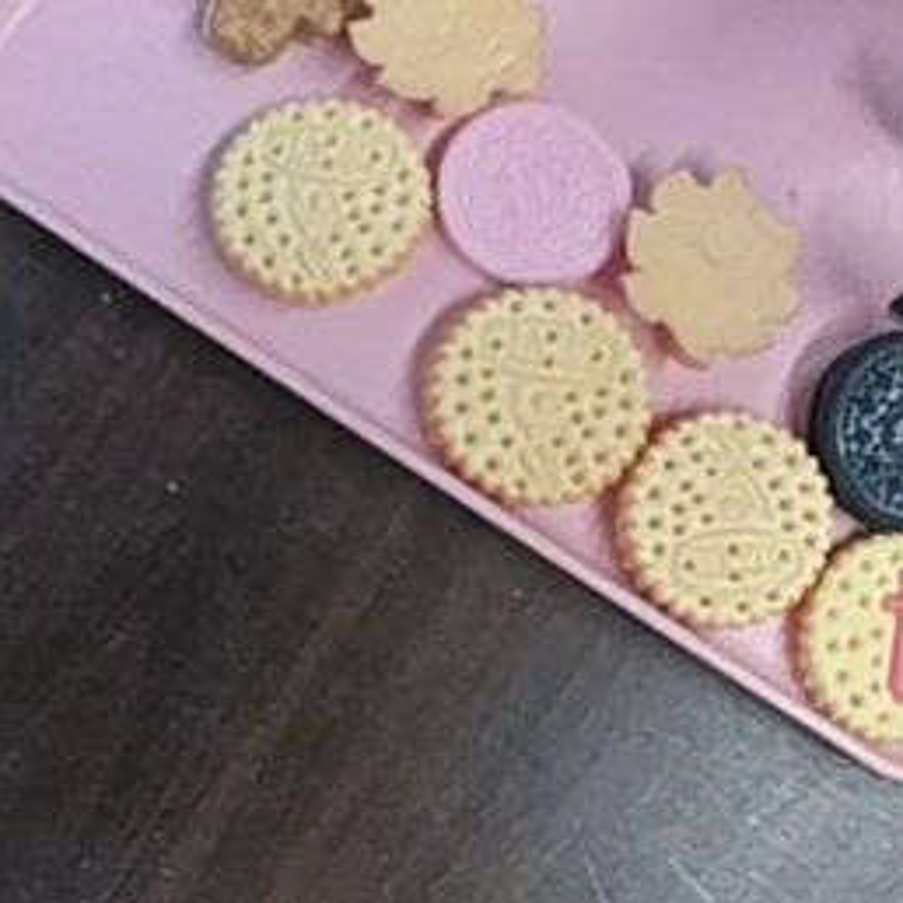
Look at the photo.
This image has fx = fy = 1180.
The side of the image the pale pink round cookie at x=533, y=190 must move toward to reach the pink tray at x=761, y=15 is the right.
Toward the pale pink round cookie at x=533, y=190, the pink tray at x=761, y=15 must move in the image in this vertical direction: down.
